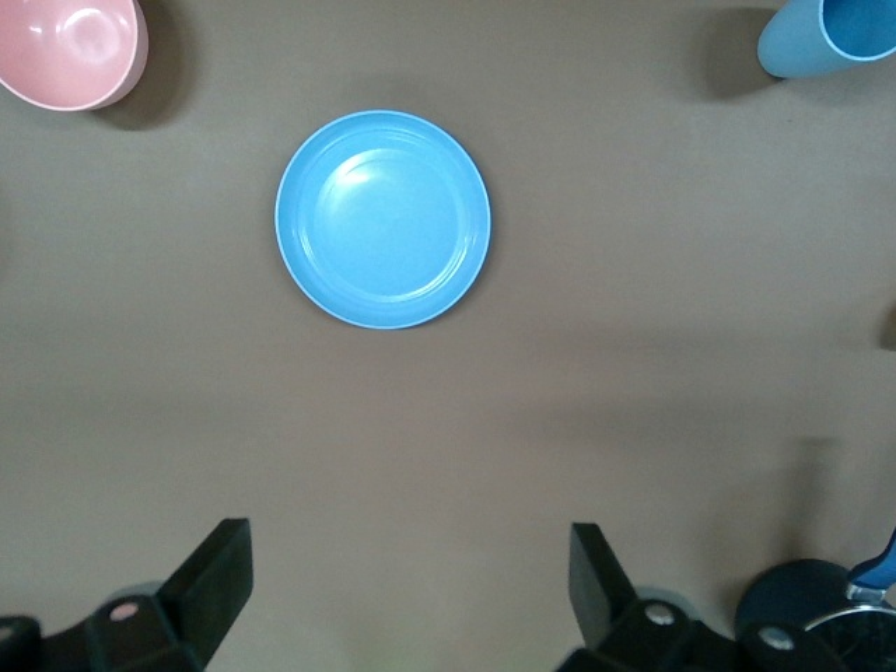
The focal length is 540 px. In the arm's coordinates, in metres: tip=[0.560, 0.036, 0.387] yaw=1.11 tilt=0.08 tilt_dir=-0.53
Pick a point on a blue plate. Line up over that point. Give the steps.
Blue plate: pixel (384, 217)
Where the gripper would land: (439, 321)
Offset right in the picture ≈ -0.050 m
Offset up in the picture ≈ 0.103 m
Picture right, in the arm's axes = (cos(yaw), sin(yaw)) = (cos(1.11), sin(1.11)) = (0.445, 0.896)
Picture up, in the arm's axes = (-sin(yaw), cos(yaw)) = (-0.896, 0.445)
Move = offset right * picture right + offset up * picture up = -0.050 * (0.445, 0.896) + 0.103 * (-0.896, 0.445) = (-0.115, 0.001) m
New position = tip + move = (0.560, 0.036) + (-0.115, 0.001) = (0.445, 0.037) m
Length of the move = sqrt((-0.115)^2 + 0.001^2) = 0.115 m
Lined up before moving (within 0.02 m)? 0.115 >= 0.02, so no
